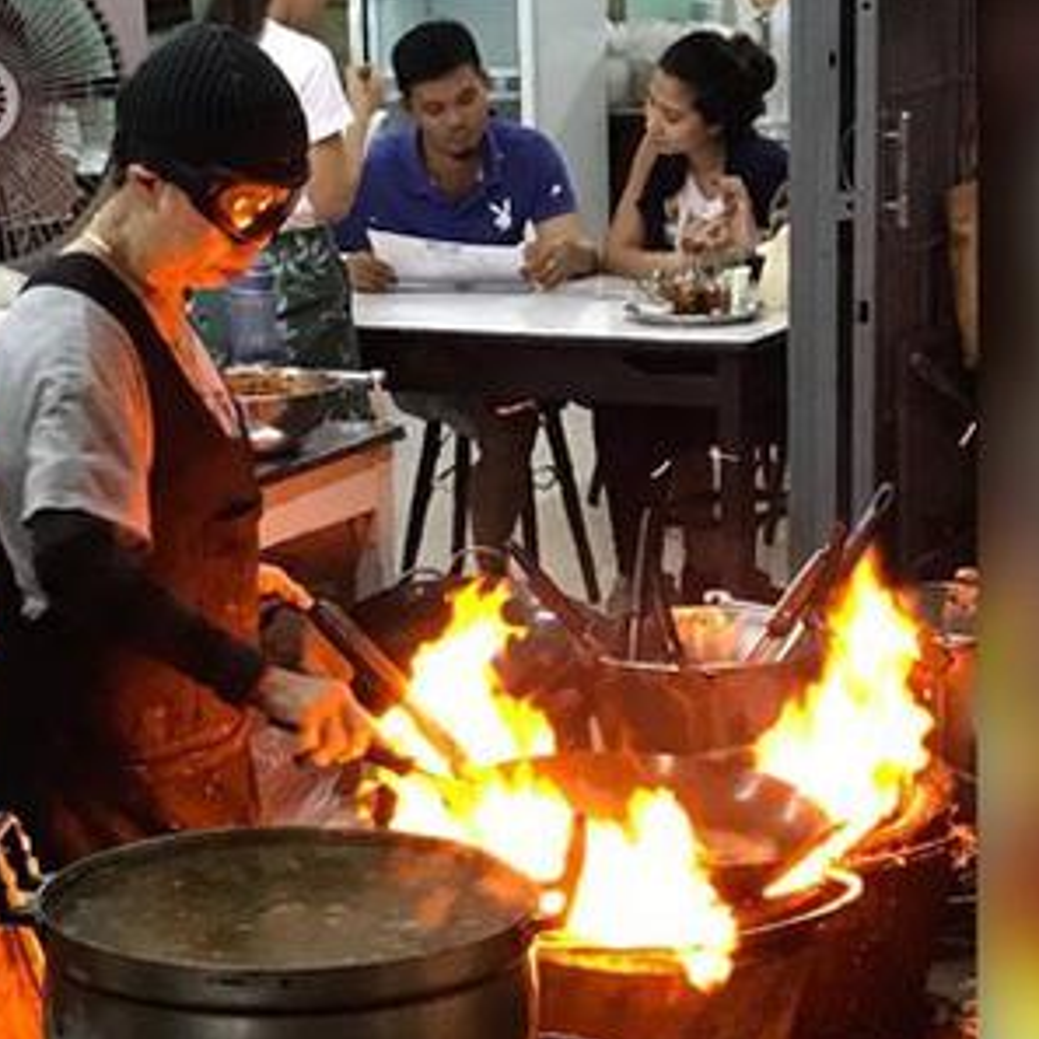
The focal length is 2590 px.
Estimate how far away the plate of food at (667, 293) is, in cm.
670.7
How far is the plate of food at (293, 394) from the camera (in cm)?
530.5
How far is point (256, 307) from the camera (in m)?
6.254
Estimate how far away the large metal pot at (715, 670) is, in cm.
302.9
